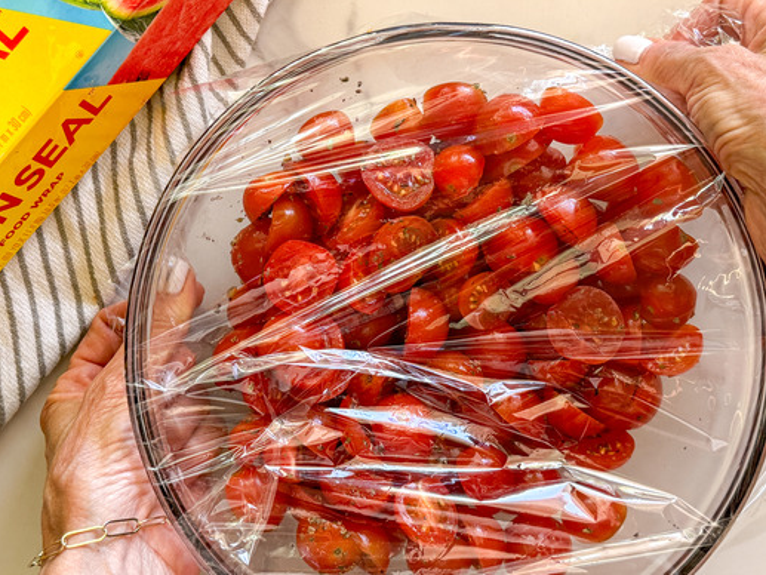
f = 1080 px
> Hey, which is nearer the camera, the gold chain bracelet seen at (95,537) or the cherry tomato seen at (585,325)?
the cherry tomato
> What is the direct line distance between the gold chain bracelet seen at (95,537) and the cherry tomato seen at (585,325) (cm)?
about 22.5cm
> In this picture, how far from the camera is point (307,260) (cm)?
about 39.6cm
> What's the as-the-crow-flies distance from point (418,205) to point (160,454) (cm)?
about 13.7cm
